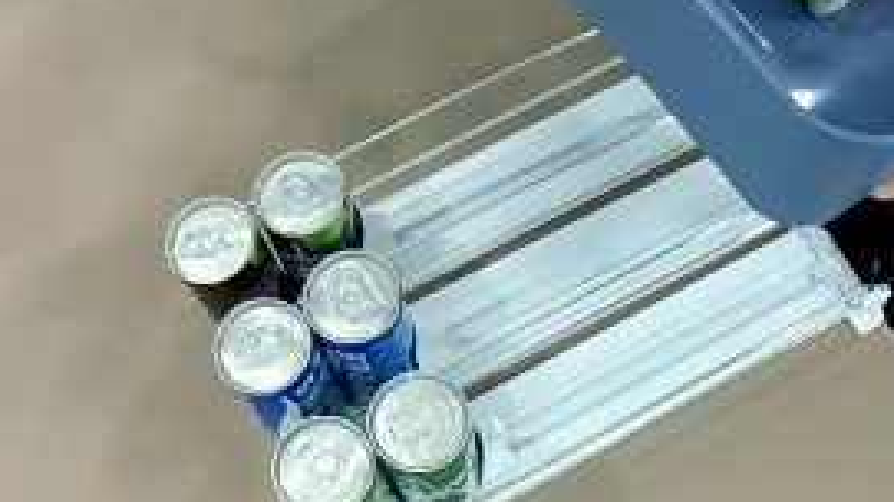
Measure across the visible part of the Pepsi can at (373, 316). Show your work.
Real size ~ 4.6 cm
Endpoints: (323, 343), (402, 302)
Size in the image = sqrt((402 - 323)**2 + (343 - 302)**2) = 89 px
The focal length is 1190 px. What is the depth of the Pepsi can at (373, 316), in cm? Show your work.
Depth = focal length * real size / size in the image = 1190 * 4.6 / 89 = 61.5 cm
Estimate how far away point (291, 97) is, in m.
0.807
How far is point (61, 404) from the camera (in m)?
0.735
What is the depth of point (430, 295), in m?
0.754
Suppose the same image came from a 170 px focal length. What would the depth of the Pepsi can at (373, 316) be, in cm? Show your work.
Depth = focal length * real size / size in the image = 170 * 4.6 / 89 = 8.8 cm
